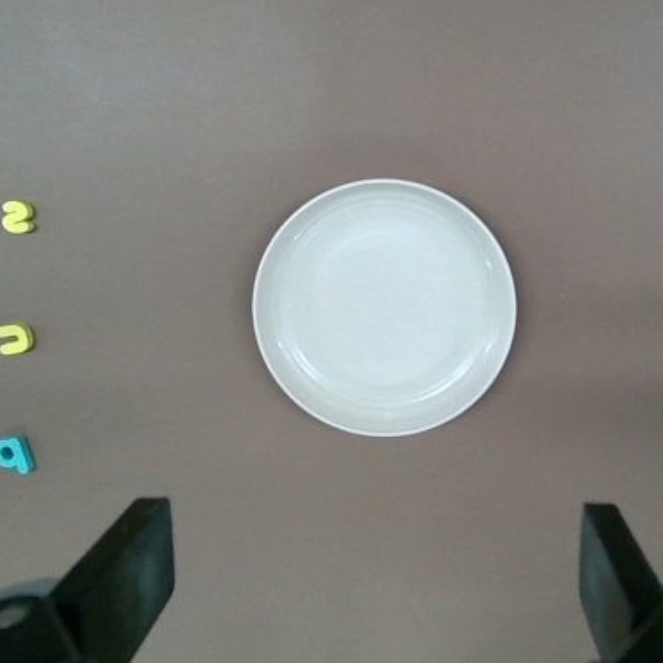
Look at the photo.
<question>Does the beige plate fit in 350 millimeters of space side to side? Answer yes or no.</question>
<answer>Yes</answer>
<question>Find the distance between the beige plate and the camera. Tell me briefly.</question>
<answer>Roughly 543 millimeters.</answer>
